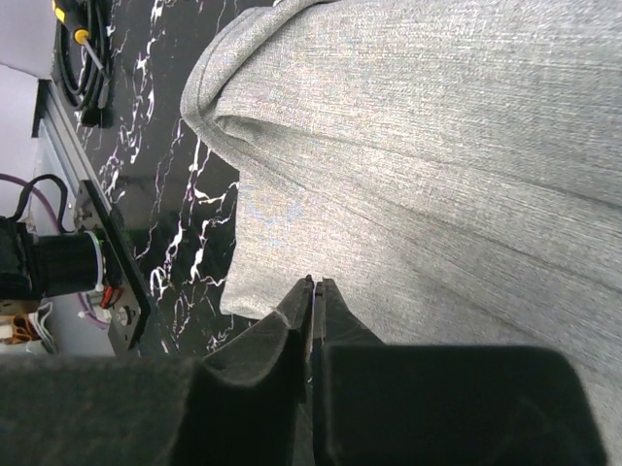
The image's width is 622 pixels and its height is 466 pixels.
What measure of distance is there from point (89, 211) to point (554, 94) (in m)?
0.477

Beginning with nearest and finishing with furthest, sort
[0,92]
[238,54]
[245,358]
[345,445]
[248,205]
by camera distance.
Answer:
[345,445], [245,358], [238,54], [248,205], [0,92]

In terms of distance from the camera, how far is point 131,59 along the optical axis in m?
0.382

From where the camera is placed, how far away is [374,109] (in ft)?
0.575

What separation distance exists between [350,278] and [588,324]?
0.102 m

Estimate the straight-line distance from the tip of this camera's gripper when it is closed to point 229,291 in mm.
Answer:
120

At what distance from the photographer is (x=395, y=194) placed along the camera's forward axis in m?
0.174

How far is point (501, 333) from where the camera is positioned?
5.88 inches

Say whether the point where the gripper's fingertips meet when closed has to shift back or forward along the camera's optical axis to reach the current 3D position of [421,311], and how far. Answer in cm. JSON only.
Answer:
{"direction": "forward", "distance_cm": 2.4}

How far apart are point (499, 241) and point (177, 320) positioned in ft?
0.933

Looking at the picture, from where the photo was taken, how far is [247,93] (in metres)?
0.207

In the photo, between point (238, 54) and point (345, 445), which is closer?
point (345, 445)

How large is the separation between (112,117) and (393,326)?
1.215 feet

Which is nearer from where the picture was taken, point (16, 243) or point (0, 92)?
point (16, 243)

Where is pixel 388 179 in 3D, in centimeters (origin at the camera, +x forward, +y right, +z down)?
(17.6, 3.3, -2.3)

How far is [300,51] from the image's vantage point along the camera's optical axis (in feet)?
0.648

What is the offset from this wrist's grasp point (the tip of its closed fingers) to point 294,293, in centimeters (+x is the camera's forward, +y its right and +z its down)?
(-2.4, -0.5, -0.1)

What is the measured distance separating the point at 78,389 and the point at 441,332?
155 millimetres

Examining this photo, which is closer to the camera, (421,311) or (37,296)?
(421,311)

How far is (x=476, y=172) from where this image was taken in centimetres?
15.1

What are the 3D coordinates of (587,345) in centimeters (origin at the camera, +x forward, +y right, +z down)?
(12.8, 8.8, 3.6)

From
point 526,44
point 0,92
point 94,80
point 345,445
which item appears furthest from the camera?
point 0,92

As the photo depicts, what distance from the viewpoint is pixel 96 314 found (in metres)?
0.506

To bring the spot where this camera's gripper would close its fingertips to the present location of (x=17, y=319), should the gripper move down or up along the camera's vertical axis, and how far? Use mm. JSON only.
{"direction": "down", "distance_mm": 117}

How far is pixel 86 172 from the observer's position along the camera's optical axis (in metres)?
0.495

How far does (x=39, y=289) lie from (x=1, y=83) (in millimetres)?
322

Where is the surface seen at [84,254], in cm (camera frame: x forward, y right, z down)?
(42.5, -22.3, 2.2)
